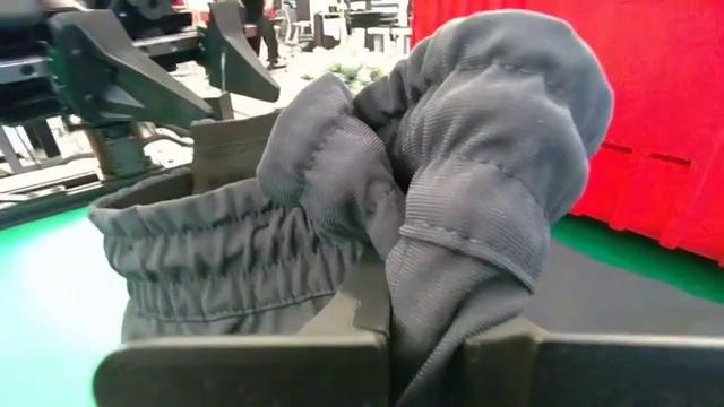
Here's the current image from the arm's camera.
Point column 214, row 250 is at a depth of 4.9 in.
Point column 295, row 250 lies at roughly 4.8 in from the camera.
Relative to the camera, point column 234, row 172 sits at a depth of 5.9 in.
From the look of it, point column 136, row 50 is 7.7 in from the camera.
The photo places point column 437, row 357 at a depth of 2.5 in.
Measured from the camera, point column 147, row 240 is 5.2 in away.
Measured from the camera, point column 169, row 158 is 18.1 in away.
